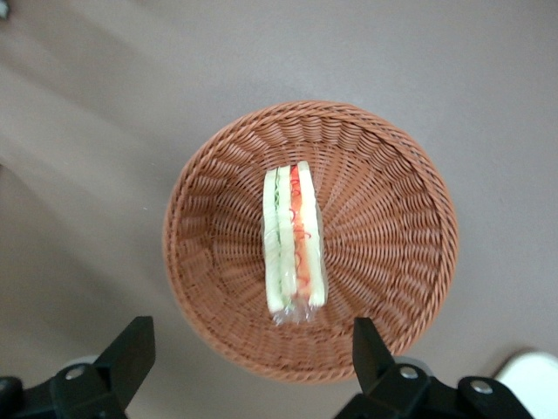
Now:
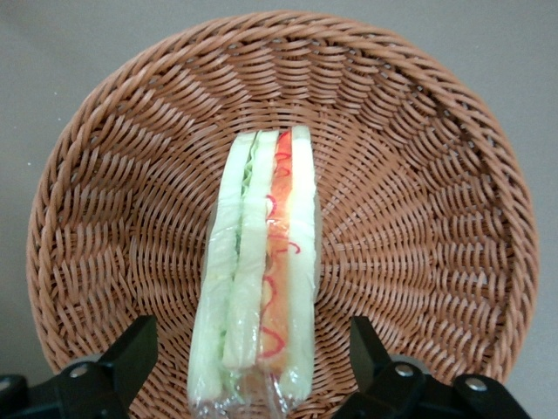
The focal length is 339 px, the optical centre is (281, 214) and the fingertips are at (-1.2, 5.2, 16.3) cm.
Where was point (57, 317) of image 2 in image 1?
[186, 293]
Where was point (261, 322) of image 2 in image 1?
[296, 273]
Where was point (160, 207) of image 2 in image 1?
[227, 221]
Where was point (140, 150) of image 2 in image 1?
[212, 190]
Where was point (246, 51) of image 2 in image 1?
[264, 128]
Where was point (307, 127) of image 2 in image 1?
[306, 161]
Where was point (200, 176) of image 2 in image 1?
[247, 199]
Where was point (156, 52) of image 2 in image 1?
[215, 139]
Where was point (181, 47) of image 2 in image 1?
[229, 134]
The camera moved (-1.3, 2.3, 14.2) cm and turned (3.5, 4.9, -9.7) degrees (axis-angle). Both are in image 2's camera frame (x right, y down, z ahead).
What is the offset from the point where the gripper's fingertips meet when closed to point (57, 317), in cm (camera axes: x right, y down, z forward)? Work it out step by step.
In image 1: (186, 293)
Lens distortion: small
Corrected for the turn = (186, 293) rotated by (-3.5, -4.9, 9.7) degrees = (138, 297)
Shift in x = 138 − 57 = 81 px
Pixels from centre = 138 − 281 = -143 px
Depth = (focal length × move right − pixels from centre × move ahead) / shift = (339 × (-1.3) − (-143) × 14.2) / 81 = (-440.7 − (-2030.6)) / 81 = 1589.9 / 81 = 19.6 cm
Right of the camera = (x − centre x) × depth / focal length = (57 − 281) × 19.6 / 339 = -13.0 cm
Down from the camera = (y − centre y) × depth / focal length = (317 − 214) × 19.6 / 339 = 6.0 cm
From the fingertips = (right, down, depth) − fingertips = (-13.0, 6.0, 19.6) − (-1.2, 5.2, 16.3) = (-11.8, 0.8, 3.3) cm
Between the fingers? no
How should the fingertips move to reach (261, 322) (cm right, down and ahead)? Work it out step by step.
In image 1: (296, 273)
Lens distortion: small
Corrected for the turn = (296, 273) rotated by (-3.5, -4.9, 9.7) degrees = (255, 294)
Shift in y = 294 − 322 = -28 px
Pixels from centre = 294 − 214 = 80 px
Depth = (focal length × move down − pixels from centre × move ahead) / shift = (339 × 2.3 − 80 × 14.2) / (-28) = (779.7 − 1136) / (-28) = -356.3 / (-28) = 12.7 cm
Right of the camera = (x − centre x) × depth / focal length = (261 − 281) × 12.7 / 339 = -0.7 cm
Down from the camera = (y − centre y) × depth / focal length = (322 − 214) × 12.7 / 339 = 4.0 cm
From the fingertips = (right, down, depth) − fingertips = (-0.7, 4.0, 12.7) − (-1.2, 5.2, 16.3) = (0.5, -1.2, -3.6) cm
Between the fingers? maybe
